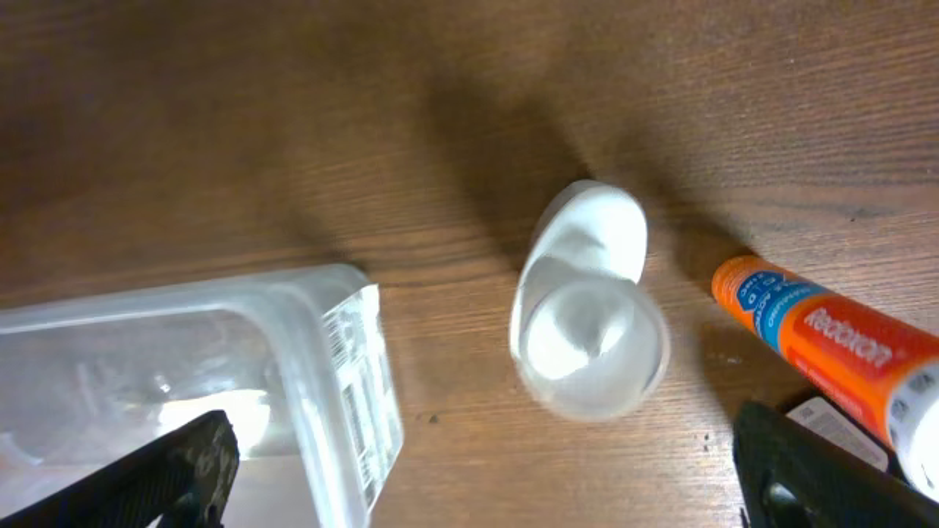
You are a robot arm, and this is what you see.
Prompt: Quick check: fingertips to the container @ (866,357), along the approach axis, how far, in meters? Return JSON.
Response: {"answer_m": 0.025}

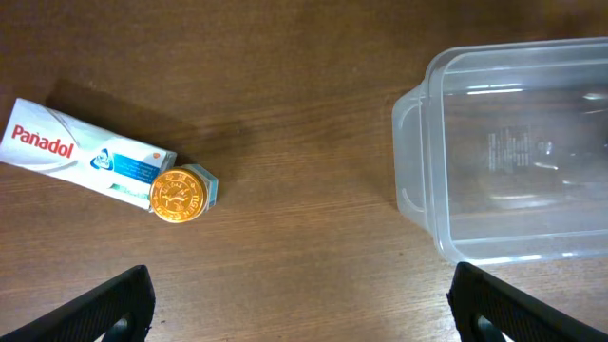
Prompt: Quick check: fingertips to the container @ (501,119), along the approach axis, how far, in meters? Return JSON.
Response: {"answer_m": 0.208}

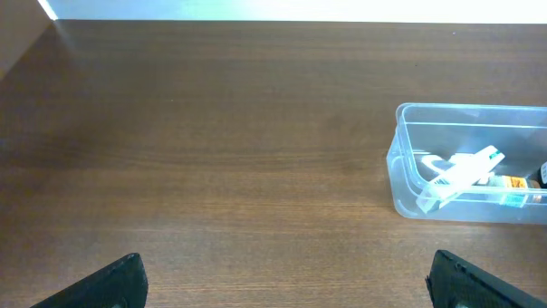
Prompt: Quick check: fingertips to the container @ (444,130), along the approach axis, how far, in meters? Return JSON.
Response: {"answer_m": 0.332}

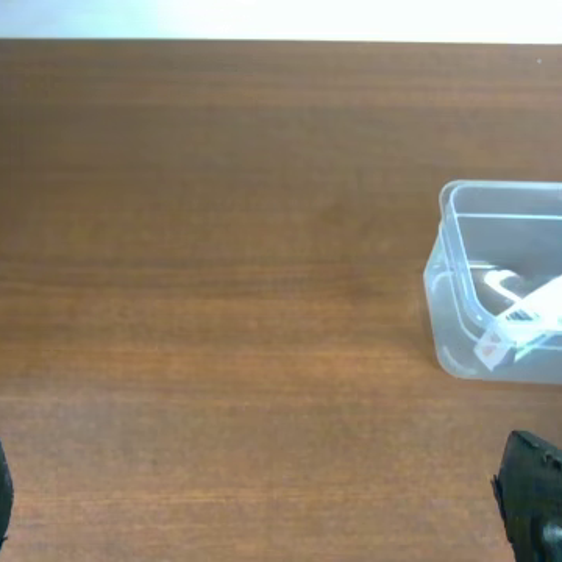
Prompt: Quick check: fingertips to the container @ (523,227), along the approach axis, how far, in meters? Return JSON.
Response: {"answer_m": 0.331}

